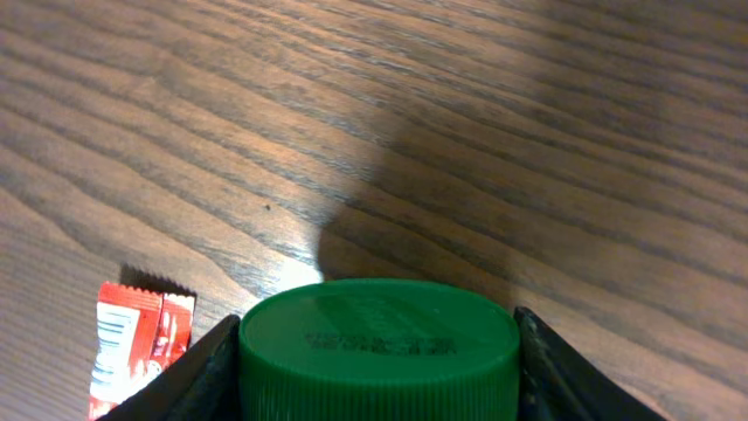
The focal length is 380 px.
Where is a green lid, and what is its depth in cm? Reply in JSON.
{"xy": [367, 350], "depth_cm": 7.9}
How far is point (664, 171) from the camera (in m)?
0.112
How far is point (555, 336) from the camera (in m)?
0.077
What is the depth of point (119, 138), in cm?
13.9
